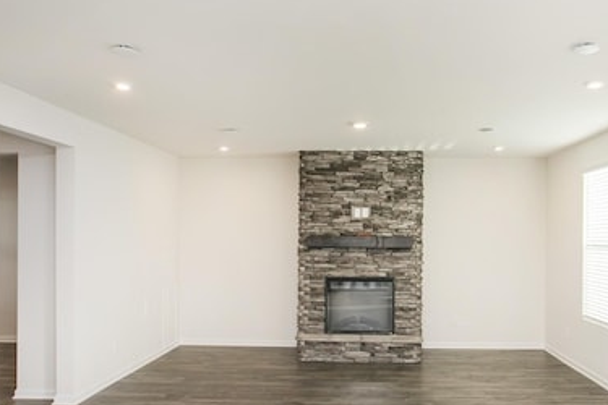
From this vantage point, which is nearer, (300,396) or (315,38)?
(315,38)

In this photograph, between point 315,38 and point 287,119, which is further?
point 287,119

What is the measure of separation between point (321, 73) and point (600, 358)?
13.5 feet

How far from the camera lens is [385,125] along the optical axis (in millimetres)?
4893

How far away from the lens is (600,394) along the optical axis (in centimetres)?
456

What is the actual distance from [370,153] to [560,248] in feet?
8.74

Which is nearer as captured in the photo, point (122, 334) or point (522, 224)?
point (122, 334)

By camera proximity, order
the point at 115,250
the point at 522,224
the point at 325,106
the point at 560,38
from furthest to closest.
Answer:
the point at 522,224 > the point at 115,250 > the point at 325,106 > the point at 560,38

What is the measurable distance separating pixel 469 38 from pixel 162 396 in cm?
406

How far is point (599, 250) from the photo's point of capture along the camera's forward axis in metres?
5.14

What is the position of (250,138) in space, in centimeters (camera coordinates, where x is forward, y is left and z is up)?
(574, 56, 69)

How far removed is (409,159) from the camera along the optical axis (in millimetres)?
6380

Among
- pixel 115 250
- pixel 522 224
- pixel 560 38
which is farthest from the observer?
pixel 522 224

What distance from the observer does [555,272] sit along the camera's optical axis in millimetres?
6267

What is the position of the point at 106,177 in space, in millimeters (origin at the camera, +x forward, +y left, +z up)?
(5318, 1931, 236)

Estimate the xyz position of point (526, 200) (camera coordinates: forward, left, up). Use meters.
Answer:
(6.68, -3.00, 0.03)

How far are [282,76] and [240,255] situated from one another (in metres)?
3.98

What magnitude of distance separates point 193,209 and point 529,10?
18.3 ft

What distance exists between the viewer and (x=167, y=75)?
140 inches

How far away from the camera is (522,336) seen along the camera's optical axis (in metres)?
6.60

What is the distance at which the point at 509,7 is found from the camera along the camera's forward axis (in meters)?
2.34

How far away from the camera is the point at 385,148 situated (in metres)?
6.18

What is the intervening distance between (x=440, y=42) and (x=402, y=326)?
4.23m
